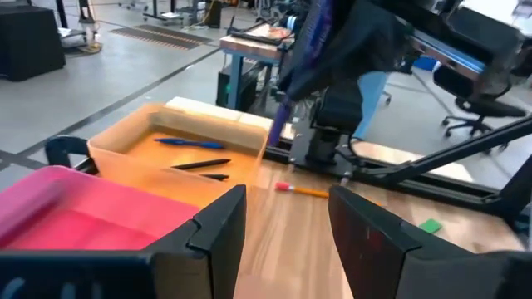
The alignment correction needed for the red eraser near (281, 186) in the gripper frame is 1.3 centimetres right and 16.8 centimetres down.
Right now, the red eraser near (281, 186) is 37.8 centimetres from the gripper tips.
